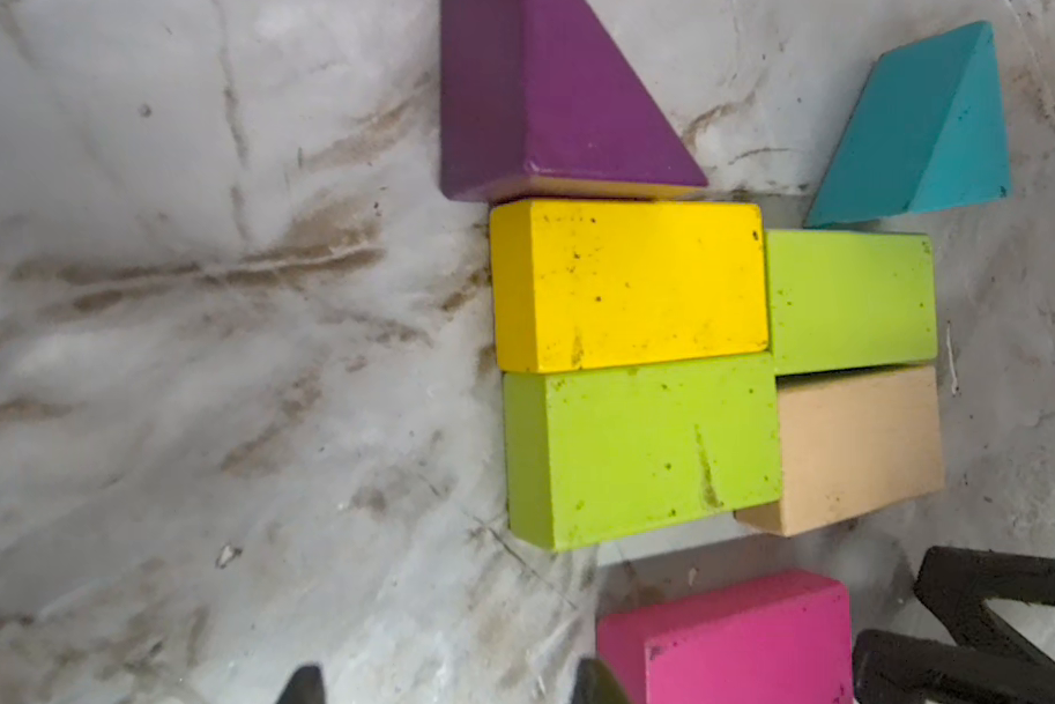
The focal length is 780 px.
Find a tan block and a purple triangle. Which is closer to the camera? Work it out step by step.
Tan block: pixel (860, 447), depth ~ 18.0 cm
Purple triangle: pixel (535, 72), depth ~ 12.5 cm
Comparison: 12.5 < 18.0
Closer: purple triangle
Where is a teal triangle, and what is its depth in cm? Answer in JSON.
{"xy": [911, 128], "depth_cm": 18.7}
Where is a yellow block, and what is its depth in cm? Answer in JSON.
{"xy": [625, 288], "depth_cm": 14.9}
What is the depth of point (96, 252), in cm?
12.0
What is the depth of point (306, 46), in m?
0.14
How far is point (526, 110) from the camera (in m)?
0.12
